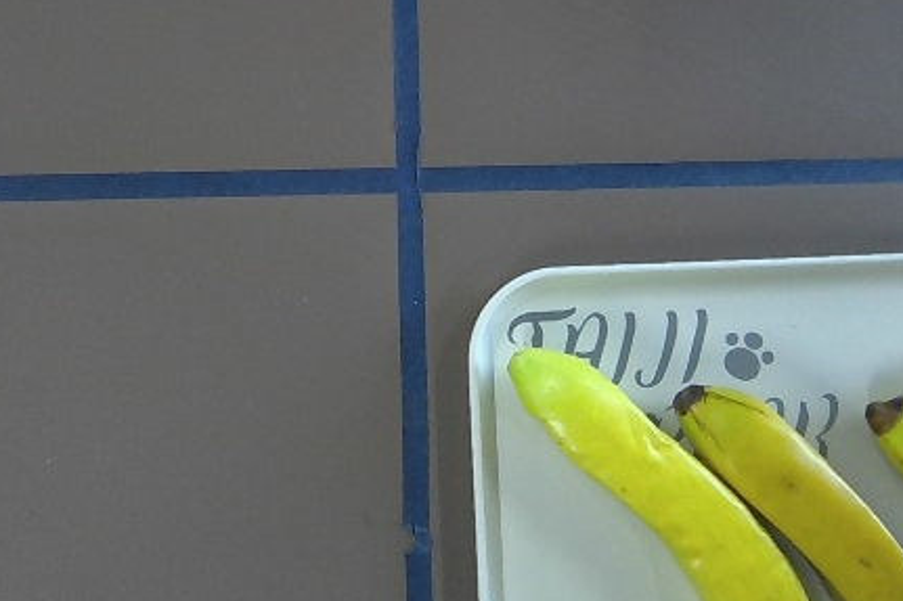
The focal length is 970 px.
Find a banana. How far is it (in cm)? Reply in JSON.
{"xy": [738, 432], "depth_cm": 35.2}
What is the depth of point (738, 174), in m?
0.39
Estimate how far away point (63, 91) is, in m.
0.37
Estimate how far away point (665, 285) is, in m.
0.38
